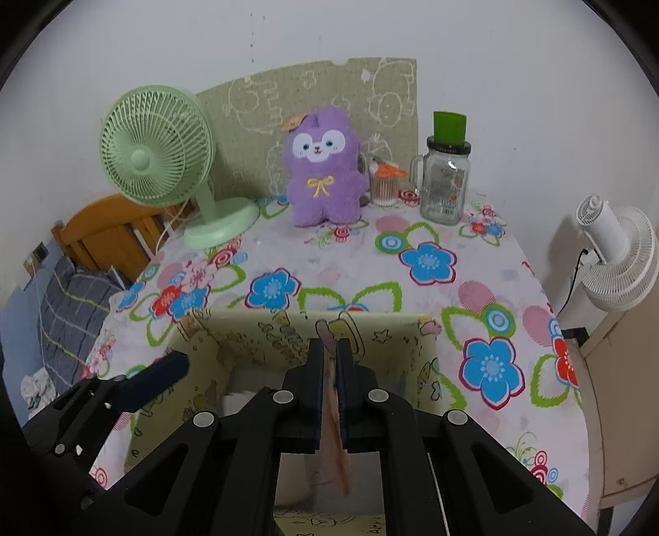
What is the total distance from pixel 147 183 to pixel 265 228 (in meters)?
0.232

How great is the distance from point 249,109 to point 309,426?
0.539m

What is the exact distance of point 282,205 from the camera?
504mm

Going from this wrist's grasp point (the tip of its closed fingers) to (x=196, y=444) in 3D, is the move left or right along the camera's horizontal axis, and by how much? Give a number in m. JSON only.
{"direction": "left", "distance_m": 0.037}

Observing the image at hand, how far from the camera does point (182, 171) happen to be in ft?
0.993

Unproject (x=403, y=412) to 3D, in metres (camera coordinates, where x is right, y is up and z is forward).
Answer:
(0.023, -0.040, 0.069)

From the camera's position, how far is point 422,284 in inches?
12.08

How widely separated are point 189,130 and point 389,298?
350 mm

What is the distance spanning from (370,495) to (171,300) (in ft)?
1.232

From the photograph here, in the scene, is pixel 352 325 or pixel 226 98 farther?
pixel 226 98

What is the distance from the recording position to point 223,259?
40.3 cm

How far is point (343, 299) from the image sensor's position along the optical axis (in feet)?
1.009

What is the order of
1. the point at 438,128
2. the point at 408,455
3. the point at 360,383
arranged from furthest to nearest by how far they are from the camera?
the point at 438,128 > the point at 360,383 > the point at 408,455

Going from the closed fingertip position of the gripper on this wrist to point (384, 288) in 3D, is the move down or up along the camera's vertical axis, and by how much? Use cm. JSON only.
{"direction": "up", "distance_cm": 2.9}

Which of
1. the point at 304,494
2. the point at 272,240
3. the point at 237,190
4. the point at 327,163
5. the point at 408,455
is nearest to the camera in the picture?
the point at 408,455

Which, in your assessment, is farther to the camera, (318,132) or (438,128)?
(318,132)

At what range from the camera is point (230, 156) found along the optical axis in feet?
1.593

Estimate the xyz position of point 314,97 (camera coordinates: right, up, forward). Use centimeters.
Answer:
(-2.5, 34.9, 38.5)

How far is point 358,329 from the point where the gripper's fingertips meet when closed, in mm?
48

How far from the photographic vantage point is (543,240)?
50.9cm

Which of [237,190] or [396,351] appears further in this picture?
[237,190]

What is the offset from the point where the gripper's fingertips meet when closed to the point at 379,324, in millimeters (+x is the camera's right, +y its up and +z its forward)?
(34, 8, 38)

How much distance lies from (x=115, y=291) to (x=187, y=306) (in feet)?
2.228

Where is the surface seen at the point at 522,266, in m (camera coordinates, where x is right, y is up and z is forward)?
(0.295, 0.024, 0.300)

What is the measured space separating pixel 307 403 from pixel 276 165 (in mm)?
523

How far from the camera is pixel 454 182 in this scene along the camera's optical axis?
334 mm

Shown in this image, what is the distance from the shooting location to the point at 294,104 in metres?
0.399
